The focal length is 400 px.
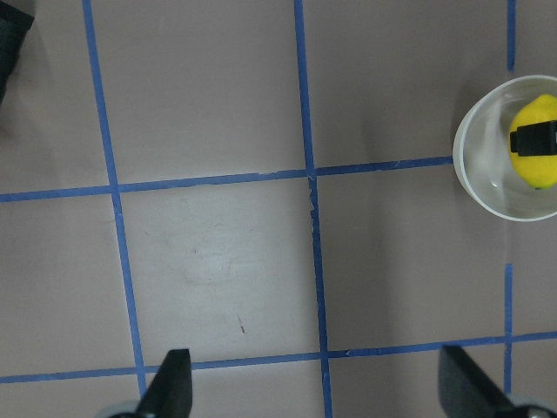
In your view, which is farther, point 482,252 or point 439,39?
point 482,252

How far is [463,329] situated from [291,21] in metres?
0.436

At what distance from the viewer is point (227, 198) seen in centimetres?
49.1

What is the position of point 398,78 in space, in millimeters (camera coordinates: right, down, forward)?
(137, -154, 471)

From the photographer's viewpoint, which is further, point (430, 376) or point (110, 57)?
point (430, 376)

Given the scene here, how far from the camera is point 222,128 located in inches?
18.82

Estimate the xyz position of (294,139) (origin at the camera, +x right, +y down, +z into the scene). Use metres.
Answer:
(0.016, -0.085, 0.481)

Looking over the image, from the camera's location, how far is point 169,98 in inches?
18.59

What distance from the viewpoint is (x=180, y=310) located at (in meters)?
0.513

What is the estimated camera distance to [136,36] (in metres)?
0.461

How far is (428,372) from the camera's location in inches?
20.91

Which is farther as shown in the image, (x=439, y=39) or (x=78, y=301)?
(x=78, y=301)

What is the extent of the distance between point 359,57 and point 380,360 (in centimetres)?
38.1

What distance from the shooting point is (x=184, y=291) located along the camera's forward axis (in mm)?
509

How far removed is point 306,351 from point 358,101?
320 millimetres

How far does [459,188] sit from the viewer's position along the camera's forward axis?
49.3 centimetres

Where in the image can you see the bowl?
(470, 178)

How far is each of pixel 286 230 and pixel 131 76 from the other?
0.841ft
